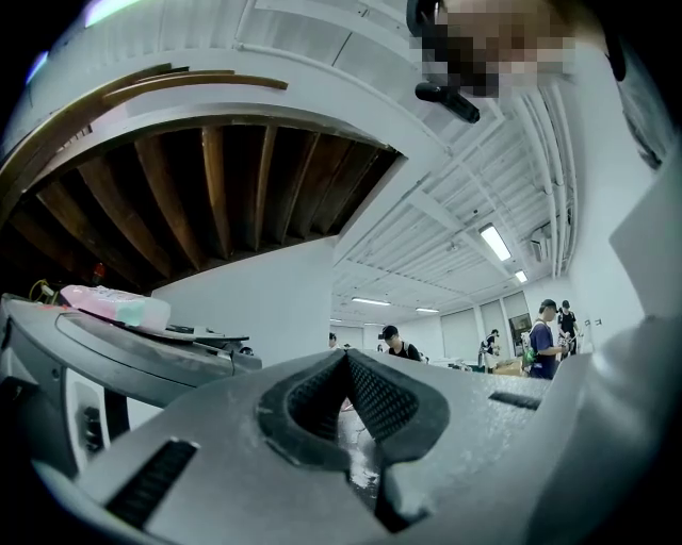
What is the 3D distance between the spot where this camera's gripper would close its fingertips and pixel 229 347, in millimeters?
1020

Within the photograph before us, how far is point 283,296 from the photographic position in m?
1.569

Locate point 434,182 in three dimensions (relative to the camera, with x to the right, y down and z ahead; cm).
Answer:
(96.0, -93.3, 144.2)

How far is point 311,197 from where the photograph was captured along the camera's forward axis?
4.203 feet

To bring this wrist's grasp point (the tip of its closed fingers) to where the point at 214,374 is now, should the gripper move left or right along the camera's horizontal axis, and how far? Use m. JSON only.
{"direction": "left", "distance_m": 0.242}

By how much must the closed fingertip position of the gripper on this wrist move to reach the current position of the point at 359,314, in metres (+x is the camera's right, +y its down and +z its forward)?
(0.532, 1.367, 4.987)

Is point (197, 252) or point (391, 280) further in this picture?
point (391, 280)

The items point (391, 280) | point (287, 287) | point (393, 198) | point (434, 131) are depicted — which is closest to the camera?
point (434, 131)

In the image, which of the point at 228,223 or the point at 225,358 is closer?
the point at 225,358

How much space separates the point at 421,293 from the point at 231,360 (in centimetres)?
445.8

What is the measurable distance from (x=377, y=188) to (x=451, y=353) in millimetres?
5814

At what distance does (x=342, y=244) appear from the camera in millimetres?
2085

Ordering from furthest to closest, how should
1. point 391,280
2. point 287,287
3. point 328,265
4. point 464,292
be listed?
point 464,292, point 391,280, point 328,265, point 287,287

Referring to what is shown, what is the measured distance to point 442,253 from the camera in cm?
259.3

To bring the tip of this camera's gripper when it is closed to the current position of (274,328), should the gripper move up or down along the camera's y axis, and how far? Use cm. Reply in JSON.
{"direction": "down", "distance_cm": 50.0}

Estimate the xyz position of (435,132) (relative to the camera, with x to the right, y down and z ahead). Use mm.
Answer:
(671, -1009, 859)

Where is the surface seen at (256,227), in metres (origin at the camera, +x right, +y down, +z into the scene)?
(-0.685, -0.346, 1.163)

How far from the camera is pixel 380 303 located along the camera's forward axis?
4.430 metres

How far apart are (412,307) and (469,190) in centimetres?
418.7

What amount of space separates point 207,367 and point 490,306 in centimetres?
629.4

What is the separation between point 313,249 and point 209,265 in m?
1.123

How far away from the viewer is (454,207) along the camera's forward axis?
5.542 ft

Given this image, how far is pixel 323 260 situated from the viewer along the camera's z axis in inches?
76.49

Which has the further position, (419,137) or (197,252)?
(197,252)

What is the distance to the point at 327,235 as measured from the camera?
78.51 inches

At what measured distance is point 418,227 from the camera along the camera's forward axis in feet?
6.848

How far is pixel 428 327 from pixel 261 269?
588.5 centimetres
